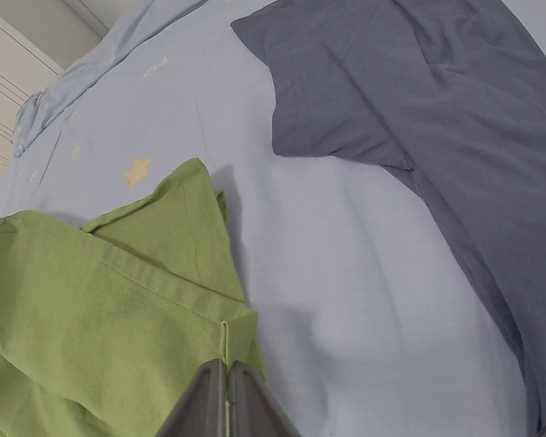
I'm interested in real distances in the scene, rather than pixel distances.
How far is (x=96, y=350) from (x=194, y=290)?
0.266 ft

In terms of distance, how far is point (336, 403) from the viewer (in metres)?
0.089

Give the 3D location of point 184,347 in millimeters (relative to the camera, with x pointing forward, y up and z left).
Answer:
(104, -66, 43)

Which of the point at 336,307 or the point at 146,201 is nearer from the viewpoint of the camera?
the point at 336,307

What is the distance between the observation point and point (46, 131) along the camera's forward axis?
512 mm

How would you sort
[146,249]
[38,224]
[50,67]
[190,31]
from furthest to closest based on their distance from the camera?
[50,67], [190,31], [38,224], [146,249]

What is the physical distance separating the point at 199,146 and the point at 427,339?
0.659 feet

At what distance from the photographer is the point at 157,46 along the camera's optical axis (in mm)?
384

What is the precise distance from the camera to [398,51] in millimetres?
159

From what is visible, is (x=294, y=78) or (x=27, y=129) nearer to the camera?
(x=294, y=78)

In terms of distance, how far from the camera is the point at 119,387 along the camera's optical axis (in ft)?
0.318

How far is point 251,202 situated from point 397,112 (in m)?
0.103

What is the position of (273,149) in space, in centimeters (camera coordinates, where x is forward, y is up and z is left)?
(15.8, 4.6, -0.1)

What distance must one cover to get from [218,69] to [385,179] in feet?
0.725

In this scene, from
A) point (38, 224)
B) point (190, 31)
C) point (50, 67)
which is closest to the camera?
point (38, 224)

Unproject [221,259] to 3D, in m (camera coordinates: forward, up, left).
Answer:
(0.125, -0.022, 0.027)

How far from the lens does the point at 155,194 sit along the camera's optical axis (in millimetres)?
158

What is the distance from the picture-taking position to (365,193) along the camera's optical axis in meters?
0.130

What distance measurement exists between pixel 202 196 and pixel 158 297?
0.224 ft

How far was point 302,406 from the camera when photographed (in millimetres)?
92

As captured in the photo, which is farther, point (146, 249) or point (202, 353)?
point (146, 249)

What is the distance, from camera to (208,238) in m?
0.133

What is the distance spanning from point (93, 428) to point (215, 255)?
15.7 cm
